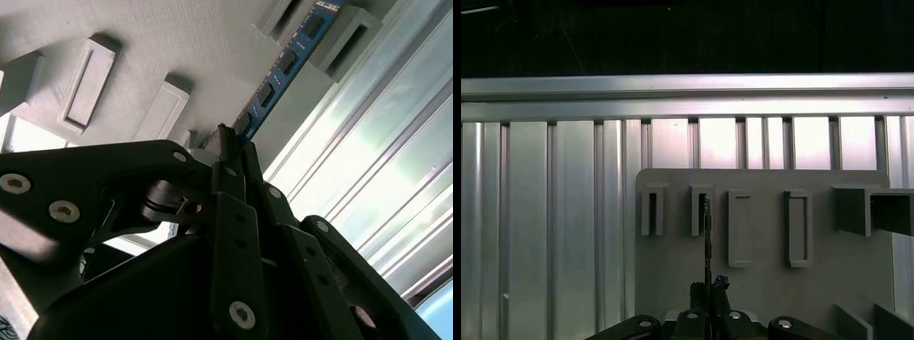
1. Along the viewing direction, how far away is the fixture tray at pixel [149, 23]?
18.8cm
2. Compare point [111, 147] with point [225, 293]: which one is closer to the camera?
Point [225, 293]
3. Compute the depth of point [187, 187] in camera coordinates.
11.1cm
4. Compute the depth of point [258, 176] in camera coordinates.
14.2cm
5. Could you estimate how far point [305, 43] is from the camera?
14.8cm
